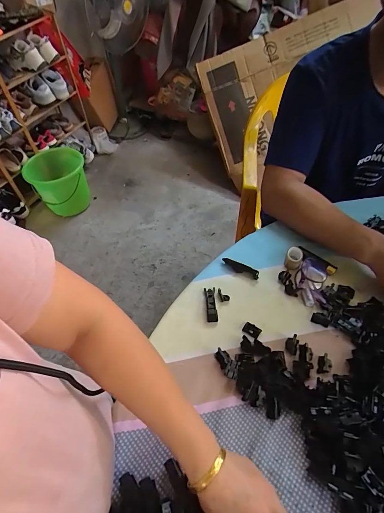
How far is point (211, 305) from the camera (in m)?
0.513
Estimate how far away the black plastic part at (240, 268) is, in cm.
56.2
